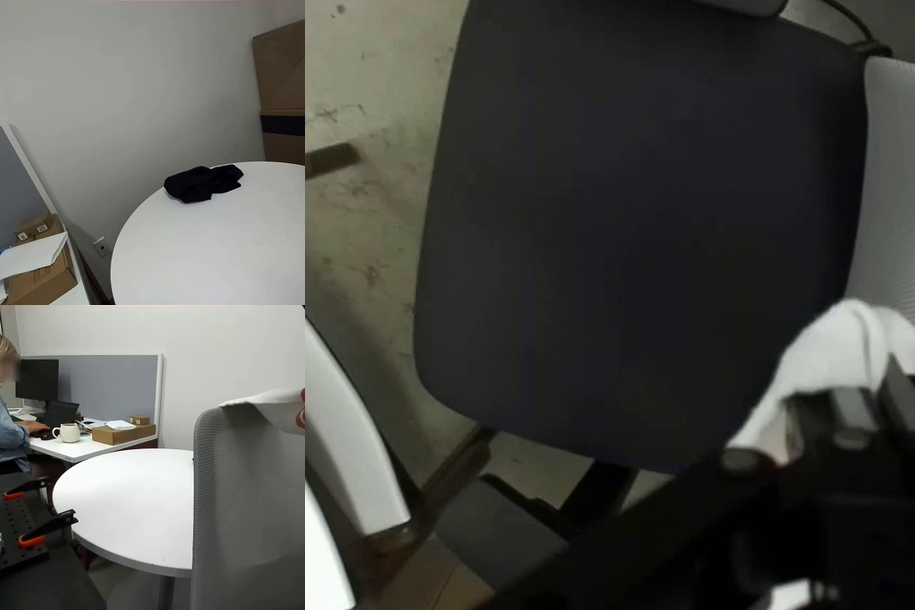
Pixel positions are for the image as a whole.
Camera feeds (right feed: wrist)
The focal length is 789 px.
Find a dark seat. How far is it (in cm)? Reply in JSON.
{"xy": [644, 200], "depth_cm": 81.8}
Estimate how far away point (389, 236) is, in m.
1.440
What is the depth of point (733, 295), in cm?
84.0
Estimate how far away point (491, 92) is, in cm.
80.1
